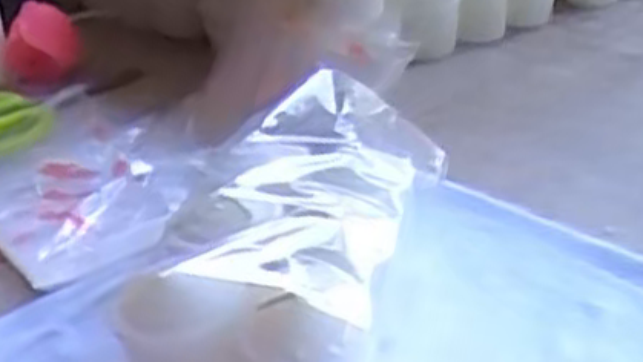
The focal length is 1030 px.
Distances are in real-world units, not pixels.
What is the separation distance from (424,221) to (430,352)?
93 millimetres

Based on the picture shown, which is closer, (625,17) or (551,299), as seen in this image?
(551,299)

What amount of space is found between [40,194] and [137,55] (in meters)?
0.201

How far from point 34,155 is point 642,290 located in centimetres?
28.4

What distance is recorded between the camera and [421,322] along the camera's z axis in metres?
0.348

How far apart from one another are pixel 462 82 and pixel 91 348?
0.804ft

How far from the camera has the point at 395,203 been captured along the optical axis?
1.125ft

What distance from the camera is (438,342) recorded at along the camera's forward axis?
0.331 meters

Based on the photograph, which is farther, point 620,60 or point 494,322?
point 620,60

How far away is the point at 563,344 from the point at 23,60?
0.393 m

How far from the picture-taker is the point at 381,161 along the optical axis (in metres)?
0.354

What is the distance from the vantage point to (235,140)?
37.5 centimetres

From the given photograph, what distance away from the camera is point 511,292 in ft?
1.167

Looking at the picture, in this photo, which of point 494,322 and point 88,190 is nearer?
point 494,322

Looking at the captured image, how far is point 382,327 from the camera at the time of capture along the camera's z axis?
0.346 m

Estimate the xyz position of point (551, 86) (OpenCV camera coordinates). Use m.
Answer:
(0.117, -0.048, 0.519)

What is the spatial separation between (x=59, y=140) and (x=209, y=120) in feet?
0.230

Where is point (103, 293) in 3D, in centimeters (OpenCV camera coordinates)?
(-7.8, 4.1, 38.1)

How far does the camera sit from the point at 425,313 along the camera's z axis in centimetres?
35.2

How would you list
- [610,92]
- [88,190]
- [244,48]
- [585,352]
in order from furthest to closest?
[244,48]
[610,92]
[88,190]
[585,352]

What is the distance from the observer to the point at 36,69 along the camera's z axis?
1.995 ft

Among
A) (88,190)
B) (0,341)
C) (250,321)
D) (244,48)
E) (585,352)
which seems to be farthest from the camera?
(244,48)

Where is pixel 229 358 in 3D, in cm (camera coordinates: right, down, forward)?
(-2.5, 4.9, 28.6)
